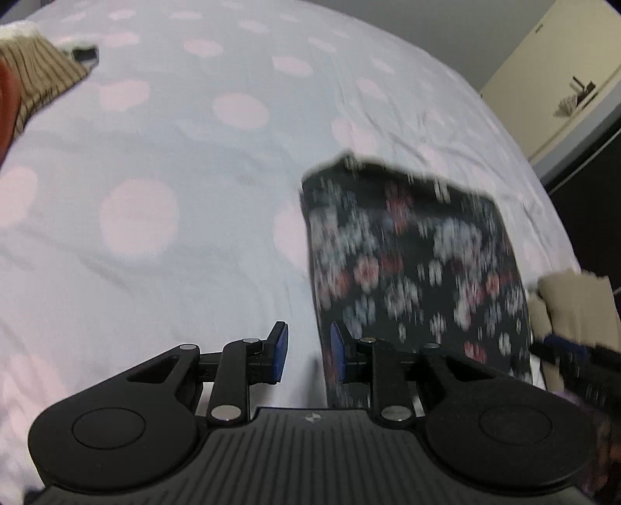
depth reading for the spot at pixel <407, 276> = 21.6 cm
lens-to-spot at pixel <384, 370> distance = 8.0 cm
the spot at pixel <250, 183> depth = 24.9 cm
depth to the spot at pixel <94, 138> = 20.5 cm
